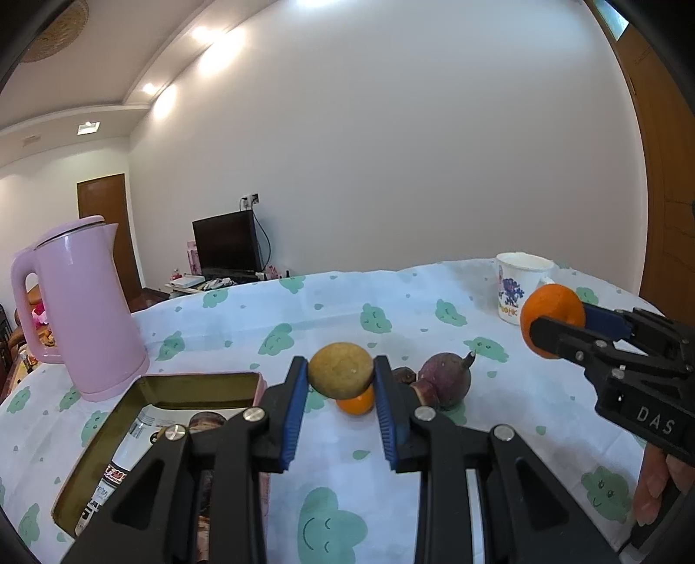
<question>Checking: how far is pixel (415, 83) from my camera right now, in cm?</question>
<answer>101.4 centimetres</answer>
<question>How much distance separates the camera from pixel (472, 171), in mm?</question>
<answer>1070 millimetres</answer>
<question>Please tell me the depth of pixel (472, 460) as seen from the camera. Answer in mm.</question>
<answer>62 millimetres</answer>
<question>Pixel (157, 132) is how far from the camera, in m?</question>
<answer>2.163 metres</answer>
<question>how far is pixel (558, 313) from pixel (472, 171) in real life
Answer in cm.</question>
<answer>125.0 centimetres</answer>
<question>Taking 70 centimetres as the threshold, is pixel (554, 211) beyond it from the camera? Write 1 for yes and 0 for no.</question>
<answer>1</answer>
